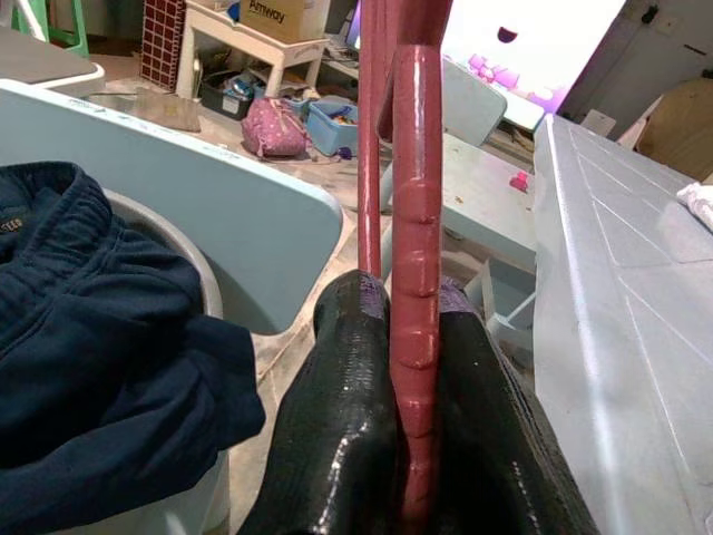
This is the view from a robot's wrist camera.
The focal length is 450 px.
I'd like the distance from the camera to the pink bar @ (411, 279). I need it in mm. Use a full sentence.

The z-distance from the camera to the pink bar @ (411, 279) is 64 millimetres.

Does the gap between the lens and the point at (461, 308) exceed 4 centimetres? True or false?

True.

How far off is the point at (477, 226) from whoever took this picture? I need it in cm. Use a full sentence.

In camera coordinates, the point at (477, 226) has a depth of 94.2 centimetres.

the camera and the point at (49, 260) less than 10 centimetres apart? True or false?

False.

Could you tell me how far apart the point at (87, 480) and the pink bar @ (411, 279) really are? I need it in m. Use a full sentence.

Measured point to point, the point at (87, 480) and the pink bar @ (411, 279) are 0.223 metres apart.

